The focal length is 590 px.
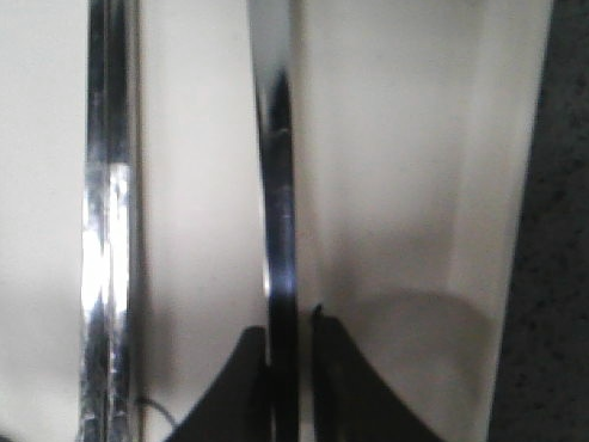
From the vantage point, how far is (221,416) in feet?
0.288

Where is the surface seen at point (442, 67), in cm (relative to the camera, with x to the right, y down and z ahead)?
(2.9, -3.1, 11.7)

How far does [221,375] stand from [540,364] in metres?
0.072

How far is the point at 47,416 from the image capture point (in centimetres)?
13.4

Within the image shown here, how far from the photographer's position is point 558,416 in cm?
13.0

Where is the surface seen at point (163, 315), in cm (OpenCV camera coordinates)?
(-2.8, 2.1, 12.8)

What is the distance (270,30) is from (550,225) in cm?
7.0

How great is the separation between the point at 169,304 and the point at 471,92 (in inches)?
3.01

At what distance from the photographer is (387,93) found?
4.69 inches

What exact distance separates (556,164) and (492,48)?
0.089 ft

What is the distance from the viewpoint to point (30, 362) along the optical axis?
13.3 centimetres

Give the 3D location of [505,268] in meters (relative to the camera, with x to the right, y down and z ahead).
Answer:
(0.044, 0.010, 0.123)

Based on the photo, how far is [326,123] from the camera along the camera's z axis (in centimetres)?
12.1

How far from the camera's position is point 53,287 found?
130 millimetres

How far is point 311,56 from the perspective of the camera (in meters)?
0.119

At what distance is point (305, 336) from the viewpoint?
0.122 meters

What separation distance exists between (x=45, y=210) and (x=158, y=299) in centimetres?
3.1

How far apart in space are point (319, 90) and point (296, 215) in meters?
0.026
